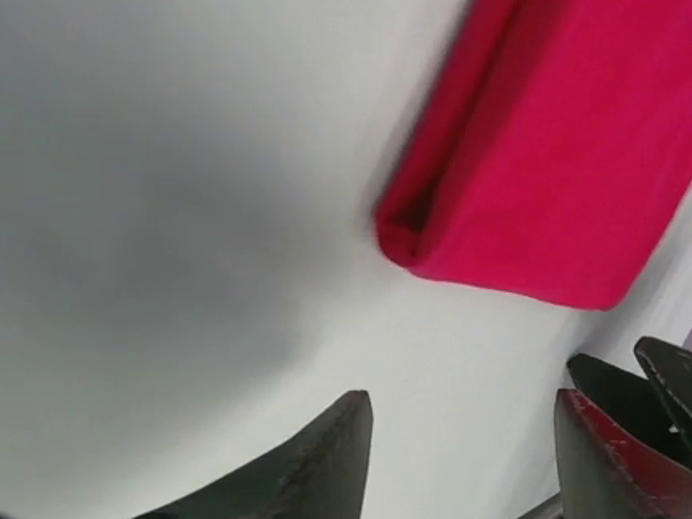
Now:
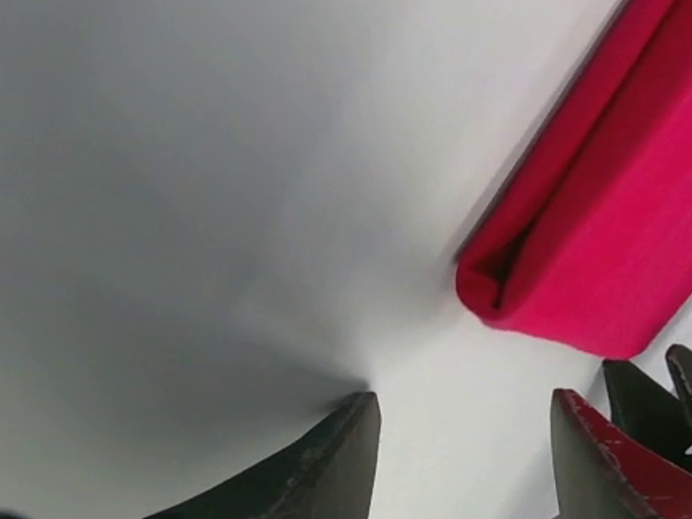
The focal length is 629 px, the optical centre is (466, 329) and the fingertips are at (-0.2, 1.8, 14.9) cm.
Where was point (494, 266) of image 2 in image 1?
[411, 216]
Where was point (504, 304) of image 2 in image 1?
[420, 253]
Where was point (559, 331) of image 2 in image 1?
[504, 281]
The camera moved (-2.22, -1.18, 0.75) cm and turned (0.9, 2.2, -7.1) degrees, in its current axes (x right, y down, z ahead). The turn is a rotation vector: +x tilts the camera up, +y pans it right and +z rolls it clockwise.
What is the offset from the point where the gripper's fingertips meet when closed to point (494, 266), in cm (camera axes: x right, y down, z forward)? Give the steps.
In image 1: (411, 216)
Lens distortion: small
Without the rotation = (411, 216) rotated by (-0.9, -2.2, 7.1) degrees = (401, 218)
Parallax in x = 401 - 494 = -93 px
Pixels from centre = 401 - 466 = -65 px
Depth = (focal length * move right - pixels from centre * move ahead) / parallax = (629 * (-2.22) - (-65) * 0.75) / (-93) = (-1396.38 - (-48.75)) / (-93) = -1347.63 / (-93) = 14.5 cm
Right of the camera = (x - centre x) * depth / focal length = (494 - 466) * 14.5 / 629 = 0.6 cm
Down from the camera = (y - centre y) * depth / focal length = (266 - 329) * 14.5 / 629 = -1.5 cm
Offset = (right, down, depth) - fingertips = (0.6, -1.5, 14.5) - (-0.2, 1.8, 14.9) = (0.8, -3.3, -0.4) cm
Between the fingers? no
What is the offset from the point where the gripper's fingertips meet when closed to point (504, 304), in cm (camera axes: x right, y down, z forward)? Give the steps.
In image 1: (420, 253)
Lens distortion: small
Without the rotation = (420, 253) rotated by (-0.9, -2.2, 7.1) degrees = (405, 256)
Parallax in x = 405 - 504 = -99 px
Pixels from centre = 405 - 466 = -61 px
Depth = (focal length * move right - pixels from centre * move ahead) / parallax = (629 * (-2.22) - (-61) * 0.75) / (-99) = (-1396.38 - (-45.75)) / (-99) = -1350.63 / (-99) = 13.6 cm
Right of the camera = (x - centre x) * depth / focal length = (504 - 466) * 13.6 / 629 = 0.8 cm
Down from the camera = (y - centre y) * depth / focal length = (304 - 329) * 13.6 / 629 = -0.5 cm
Offset = (right, down, depth) - fingertips = (0.8, -0.5, 13.6) - (-0.2, 1.8, 14.9) = (1.0, -2.3, -1.3) cm
Between the fingers? no
